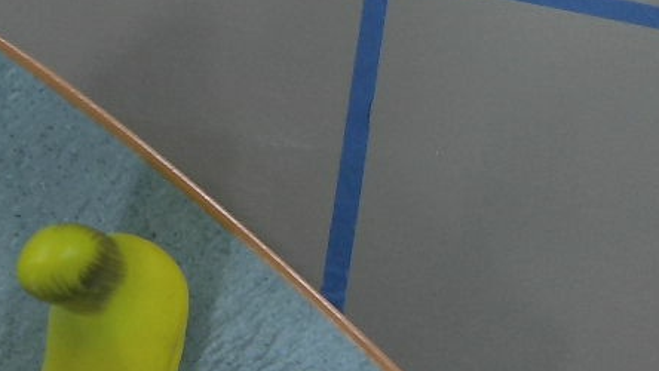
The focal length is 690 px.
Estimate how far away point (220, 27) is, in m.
0.278
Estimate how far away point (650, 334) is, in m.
0.289
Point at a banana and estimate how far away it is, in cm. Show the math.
Pixel: (115, 291)
Edge pixels: (47, 339), (183, 344)
Size in the image = √((183 - 47)² + (344 - 339)²) = 136 px
True size ≈ 3.6 cm
Depth = focal length · true size / size in the image = 690 · 3.6 / 136 = 18.3 cm
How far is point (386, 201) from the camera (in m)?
0.279
